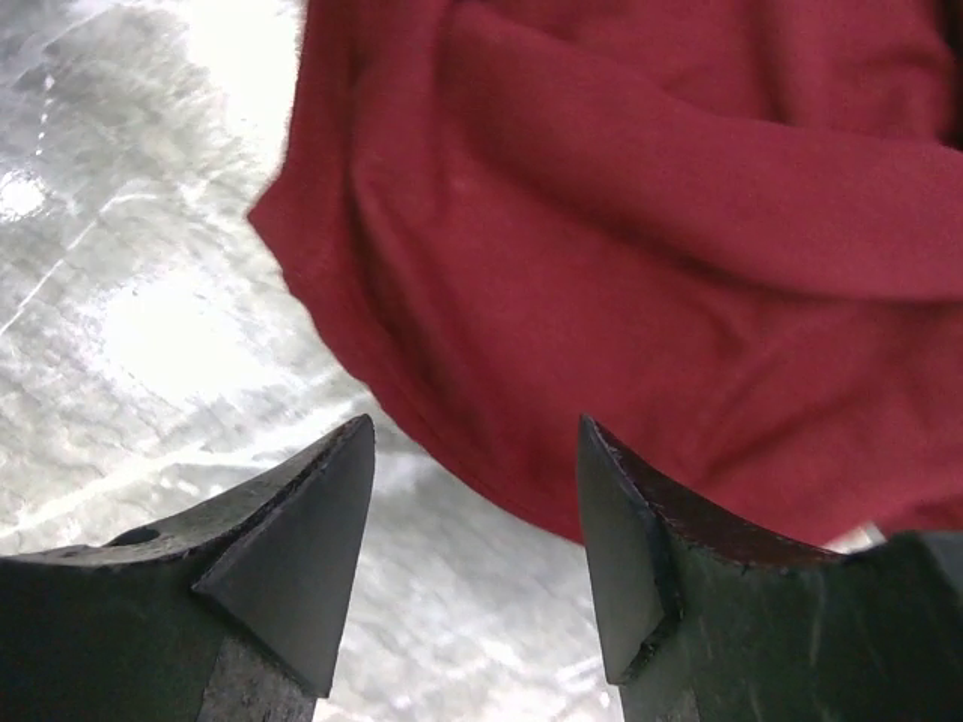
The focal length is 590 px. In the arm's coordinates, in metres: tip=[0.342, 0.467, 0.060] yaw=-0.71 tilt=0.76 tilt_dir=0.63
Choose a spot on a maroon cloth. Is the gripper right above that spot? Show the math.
Maroon cloth: at (670, 218)
Going straight down, the gripper lands at: (459, 410)
Error right in the image ≈ 0.054 m
Error up in the image ≈ 0.053 m
Image right, in the arm's axes = (cos(yaw), sin(yaw)) = (cos(-0.71), sin(-0.71)) = (0.758, -0.652)
Image up, in the arm's axes = (-sin(yaw), cos(yaw)) = (0.652, 0.758)
Move = error right * image right + error up * image up = 0.054 * (0.758, -0.652) + 0.053 * (0.652, 0.758) = (0.075, 0.005) m
Goal = tip + move = (0.342, 0.467) + (0.075, 0.005) = (0.417, 0.472) m
Distance to move = sqrt(0.075^2 + 0.005^2) = 0.075 m
Lined up (within 0.02 m)? 0.075 >= 0.02, so no
